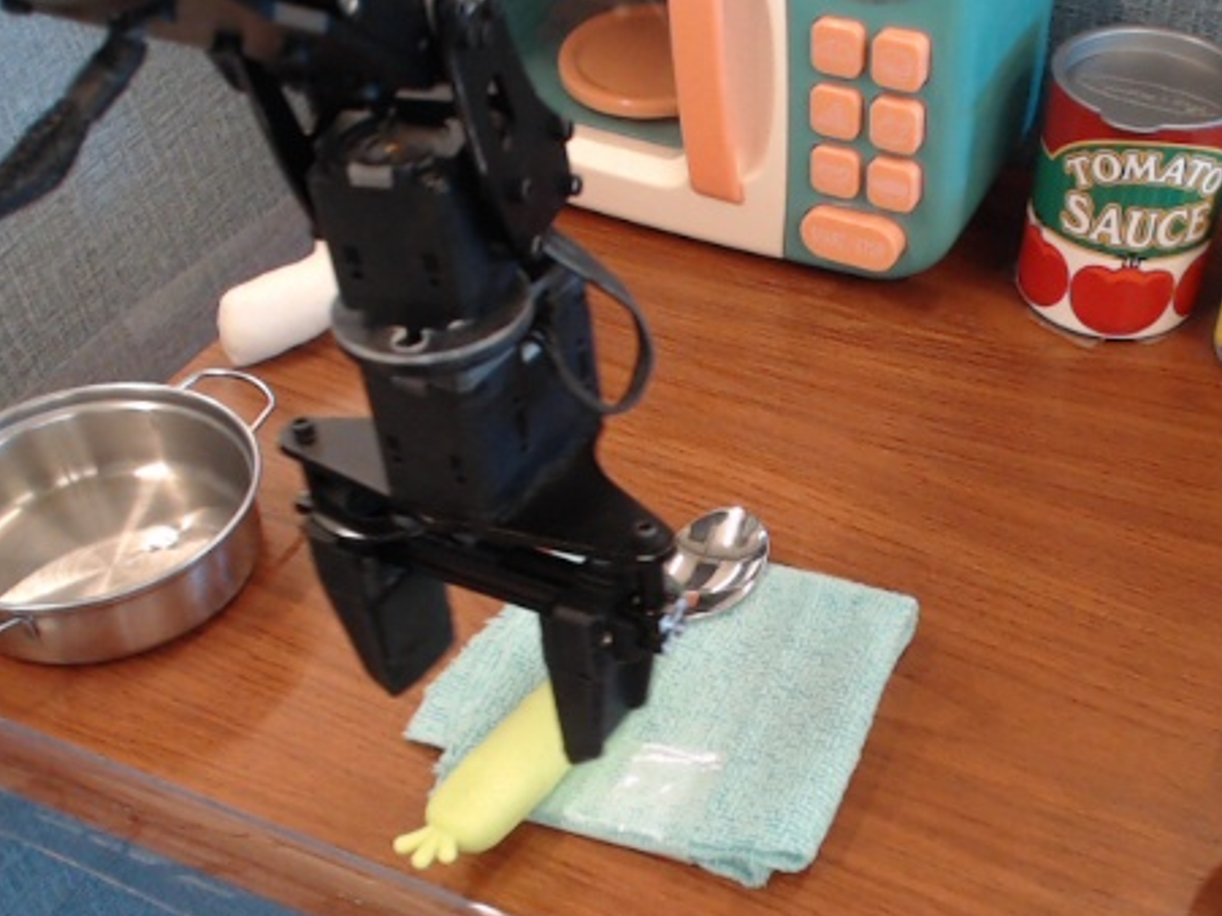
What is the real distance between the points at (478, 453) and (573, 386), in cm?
3.3
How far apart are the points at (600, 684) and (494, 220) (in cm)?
10.4
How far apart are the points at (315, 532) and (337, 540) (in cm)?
0.6
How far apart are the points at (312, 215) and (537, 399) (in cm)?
5.9
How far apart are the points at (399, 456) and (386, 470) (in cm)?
0.7
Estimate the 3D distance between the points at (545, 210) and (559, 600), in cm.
8.3
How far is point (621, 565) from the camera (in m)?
0.355
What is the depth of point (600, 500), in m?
0.355
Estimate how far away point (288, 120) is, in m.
0.307
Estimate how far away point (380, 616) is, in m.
0.391
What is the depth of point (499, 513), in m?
0.351
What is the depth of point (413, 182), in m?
0.301
